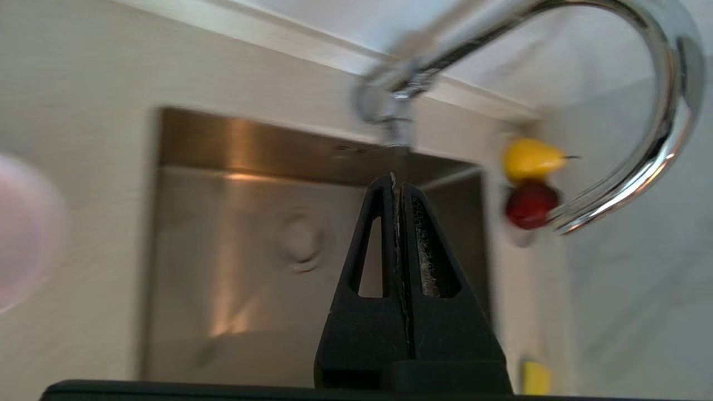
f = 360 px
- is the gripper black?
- yes, it's black
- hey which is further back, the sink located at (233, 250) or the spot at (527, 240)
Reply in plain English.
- Ranking the sink located at (233, 250) and the spot at (527, 240) by depth, the farther comes out as the spot at (527, 240).
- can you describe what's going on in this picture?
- a black gripper is pointing over a stainless steel sink set in a pale countertop, with a shiny curved faucet above it. a yellow item and a dark red one sit together on the right near the faucet, and part of something round and pinkish shows on the left. the background is pretty blurry.
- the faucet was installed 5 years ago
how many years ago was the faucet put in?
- 5 years ago
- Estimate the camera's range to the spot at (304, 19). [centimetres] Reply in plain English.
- The spot at (304, 19) appears at a camera distance of 38.3 cm.
